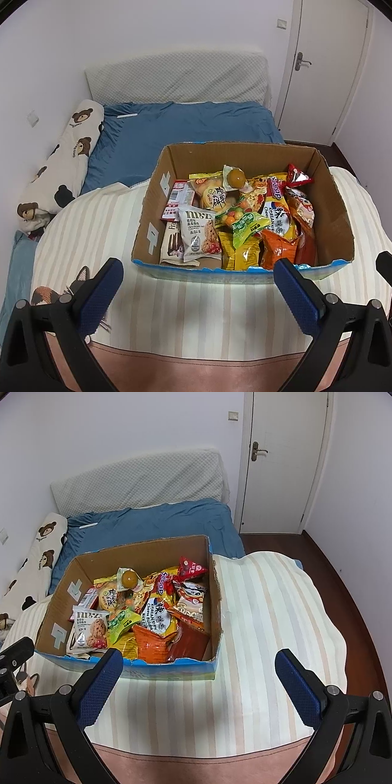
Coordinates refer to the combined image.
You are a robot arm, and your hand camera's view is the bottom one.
[request] Please determine how far apart the point at (x=267, y=634) and the striped blanket at (x=272, y=621) are.
A: 3 centimeters B: 7 centimeters
[reply] A
[request] Say which is nearer to the lens: the point at (x=235, y=582) or the point at (x=262, y=460).
A: the point at (x=235, y=582) B: the point at (x=262, y=460)
[reply] A
[request] Estimate the true distance between the point at (x=254, y=486) and the point at (x=187, y=684).
A: 77 centimeters B: 123 centimeters C: 48 centimeters D: 198 centimeters
[reply] D
[request] How far does the camera sit from the striped blanket at (x=272, y=621)?
A: 36 centimeters B: 62 centimeters
[reply] A
